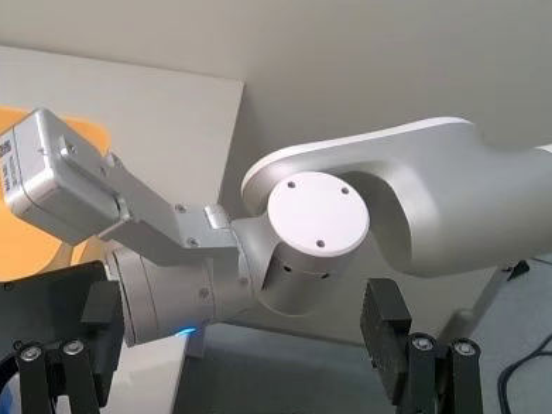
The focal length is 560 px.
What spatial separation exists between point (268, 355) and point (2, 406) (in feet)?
3.748

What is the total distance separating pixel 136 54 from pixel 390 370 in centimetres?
79.9

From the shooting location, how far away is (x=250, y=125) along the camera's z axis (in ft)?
3.103

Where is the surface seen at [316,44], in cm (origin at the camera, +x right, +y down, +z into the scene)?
(5.9, -24.0, 84.5)

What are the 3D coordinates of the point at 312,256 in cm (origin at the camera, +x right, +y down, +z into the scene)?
(1.8, 2.5, 28.7)

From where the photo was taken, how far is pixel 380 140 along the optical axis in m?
0.351

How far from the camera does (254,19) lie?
82.2 cm

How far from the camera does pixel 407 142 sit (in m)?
0.353

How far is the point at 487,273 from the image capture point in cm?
121.1

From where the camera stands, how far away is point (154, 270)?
27.7 centimetres

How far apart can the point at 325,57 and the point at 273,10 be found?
10.7 centimetres

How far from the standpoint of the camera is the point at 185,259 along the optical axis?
26.4cm

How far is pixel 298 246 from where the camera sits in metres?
0.286

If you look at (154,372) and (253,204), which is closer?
(253,204)

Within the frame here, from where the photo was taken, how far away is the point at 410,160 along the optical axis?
1.135ft

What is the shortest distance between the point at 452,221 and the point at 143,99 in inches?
22.98

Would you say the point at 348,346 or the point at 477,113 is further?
the point at 348,346

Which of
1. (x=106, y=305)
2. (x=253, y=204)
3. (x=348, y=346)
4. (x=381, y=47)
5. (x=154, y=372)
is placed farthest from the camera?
(x=348, y=346)

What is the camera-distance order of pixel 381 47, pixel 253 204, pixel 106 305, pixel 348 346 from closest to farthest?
pixel 106 305, pixel 253 204, pixel 381 47, pixel 348 346

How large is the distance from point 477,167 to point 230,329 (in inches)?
49.41

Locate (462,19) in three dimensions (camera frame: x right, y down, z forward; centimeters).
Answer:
(25.8, -26.1, 81.5)

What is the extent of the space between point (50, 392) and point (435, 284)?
118.5 cm
